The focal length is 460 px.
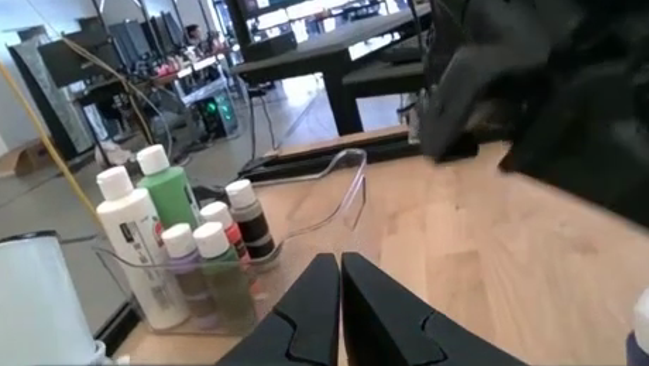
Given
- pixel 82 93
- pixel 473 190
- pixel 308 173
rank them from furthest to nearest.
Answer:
pixel 82 93 > pixel 308 173 > pixel 473 190

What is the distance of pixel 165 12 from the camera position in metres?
4.89

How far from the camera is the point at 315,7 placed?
4.324 ft

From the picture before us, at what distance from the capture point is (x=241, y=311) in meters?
0.40

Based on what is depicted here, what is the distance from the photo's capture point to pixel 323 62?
1.19 m

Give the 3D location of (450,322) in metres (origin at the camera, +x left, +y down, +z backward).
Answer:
(-0.019, 0.021, -0.071)

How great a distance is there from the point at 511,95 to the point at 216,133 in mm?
4748

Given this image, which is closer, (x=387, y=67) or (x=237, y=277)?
(x=237, y=277)

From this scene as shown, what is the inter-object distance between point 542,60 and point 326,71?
1.04 m

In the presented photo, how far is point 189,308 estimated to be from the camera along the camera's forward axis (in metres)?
0.41

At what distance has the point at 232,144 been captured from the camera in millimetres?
4283

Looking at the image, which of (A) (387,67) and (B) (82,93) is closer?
(A) (387,67)

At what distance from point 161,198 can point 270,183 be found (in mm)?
341

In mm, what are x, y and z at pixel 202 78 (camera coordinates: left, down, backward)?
(1327, -1128, -4864)

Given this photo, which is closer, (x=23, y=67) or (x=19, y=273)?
(x=19, y=273)

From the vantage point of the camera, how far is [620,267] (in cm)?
37.4

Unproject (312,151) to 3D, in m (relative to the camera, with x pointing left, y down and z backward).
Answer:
(0.023, -0.055, -0.814)

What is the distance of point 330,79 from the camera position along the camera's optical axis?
47.05 inches

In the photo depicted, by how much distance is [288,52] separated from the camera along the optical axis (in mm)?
1301

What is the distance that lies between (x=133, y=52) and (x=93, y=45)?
0.49 m

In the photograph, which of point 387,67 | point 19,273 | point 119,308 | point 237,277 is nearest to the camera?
point 19,273

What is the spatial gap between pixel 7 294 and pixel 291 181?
0.57 meters
